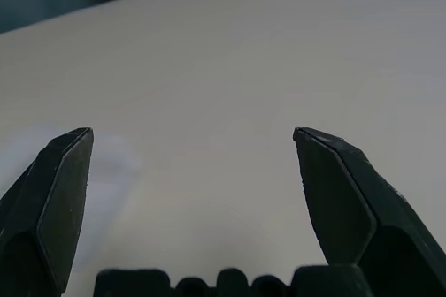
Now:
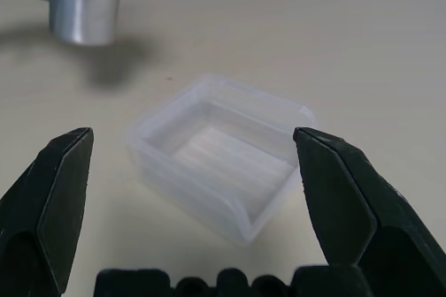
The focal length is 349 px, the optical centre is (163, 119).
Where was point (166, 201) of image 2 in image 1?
hidden
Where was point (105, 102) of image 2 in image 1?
out of view
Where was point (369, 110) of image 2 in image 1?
[187, 120]
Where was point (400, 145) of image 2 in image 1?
[211, 141]
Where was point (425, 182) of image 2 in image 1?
[230, 165]
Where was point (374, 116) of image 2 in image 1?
[191, 123]
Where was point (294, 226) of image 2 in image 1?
[130, 236]
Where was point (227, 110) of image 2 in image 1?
hidden
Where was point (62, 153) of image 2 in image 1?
on the gripper
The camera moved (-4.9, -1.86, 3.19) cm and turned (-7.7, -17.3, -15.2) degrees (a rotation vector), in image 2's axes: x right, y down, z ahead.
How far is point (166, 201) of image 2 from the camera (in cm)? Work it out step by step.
Match in image 1: hidden, so can't triangulate
Depth by eye ≈ 24.6 cm
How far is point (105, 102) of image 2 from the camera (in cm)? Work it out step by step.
Match in image 1: out of view, so can't triangulate
Depth by eye ≈ 35.8 cm
